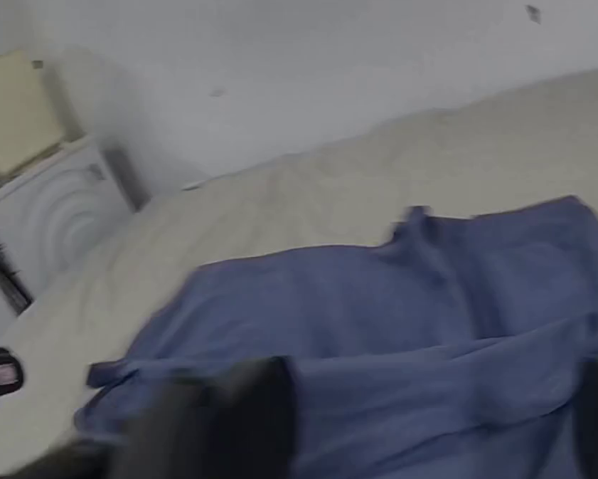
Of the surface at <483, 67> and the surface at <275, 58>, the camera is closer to the surface at <483, 67>.
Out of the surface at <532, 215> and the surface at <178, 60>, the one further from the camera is the surface at <178, 60>.
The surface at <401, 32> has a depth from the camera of 923 millimeters.
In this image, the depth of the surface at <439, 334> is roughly 314 millimeters.
